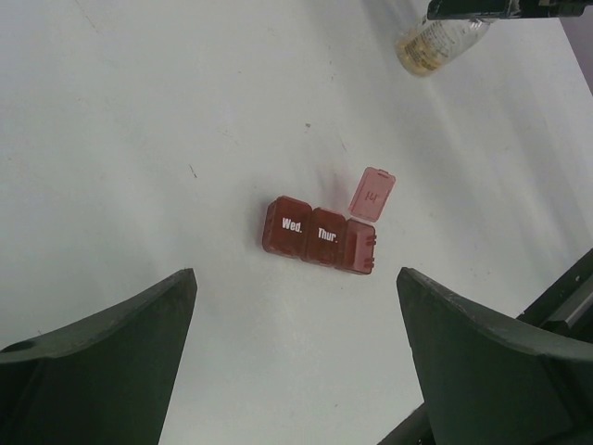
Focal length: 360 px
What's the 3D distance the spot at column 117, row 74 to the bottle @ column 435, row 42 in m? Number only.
0.274
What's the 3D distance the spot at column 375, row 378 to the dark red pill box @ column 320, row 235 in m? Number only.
0.123
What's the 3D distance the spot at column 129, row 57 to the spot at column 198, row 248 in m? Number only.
0.138
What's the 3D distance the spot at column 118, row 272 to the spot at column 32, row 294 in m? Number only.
0.043
